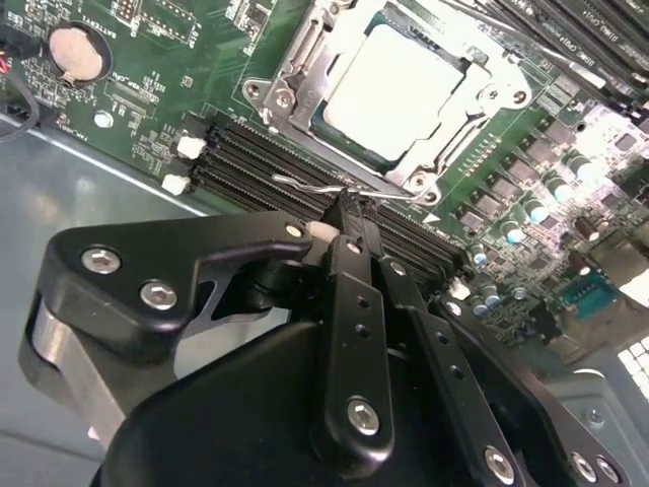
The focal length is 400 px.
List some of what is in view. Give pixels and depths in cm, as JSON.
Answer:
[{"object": "cpu cover", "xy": [461, 137], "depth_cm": 17.0}, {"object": "cpu locking lever", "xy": [315, 189], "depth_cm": 19.1}, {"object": "coin cell battery", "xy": [74, 53], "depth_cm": 15.5}]

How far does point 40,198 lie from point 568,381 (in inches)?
10.77

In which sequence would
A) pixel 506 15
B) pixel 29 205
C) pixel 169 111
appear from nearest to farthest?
pixel 506 15 → pixel 169 111 → pixel 29 205

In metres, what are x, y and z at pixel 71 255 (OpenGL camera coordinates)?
(-0.043, -0.002, -0.068)

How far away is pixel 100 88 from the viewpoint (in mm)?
169

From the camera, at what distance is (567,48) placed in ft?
0.49

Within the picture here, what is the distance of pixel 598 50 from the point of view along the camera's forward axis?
0.493 ft

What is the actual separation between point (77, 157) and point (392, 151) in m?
0.14

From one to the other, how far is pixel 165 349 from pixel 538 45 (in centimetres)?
16.5

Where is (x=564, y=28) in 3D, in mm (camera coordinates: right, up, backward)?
(89, 79, -147)

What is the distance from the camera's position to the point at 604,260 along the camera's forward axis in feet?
0.65

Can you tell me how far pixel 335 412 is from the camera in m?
0.06

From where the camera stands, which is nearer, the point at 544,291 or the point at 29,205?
the point at 29,205

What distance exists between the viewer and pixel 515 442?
0.09 metres

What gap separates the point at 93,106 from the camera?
174mm

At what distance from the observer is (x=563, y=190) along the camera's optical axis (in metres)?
0.18

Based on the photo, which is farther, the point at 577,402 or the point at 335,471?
the point at 577,402

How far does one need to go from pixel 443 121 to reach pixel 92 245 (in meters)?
0.14
